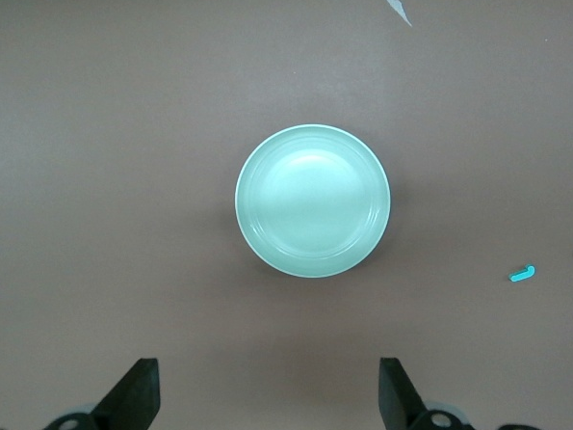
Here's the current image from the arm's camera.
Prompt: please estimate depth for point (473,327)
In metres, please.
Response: Approx. 0.52 m

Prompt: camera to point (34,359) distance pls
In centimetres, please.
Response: Approx. 58 cm

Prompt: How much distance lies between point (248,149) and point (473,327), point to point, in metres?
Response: Approx. 0.40 m

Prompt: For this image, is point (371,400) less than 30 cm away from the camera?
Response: Nope

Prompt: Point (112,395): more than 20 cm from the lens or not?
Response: Nope

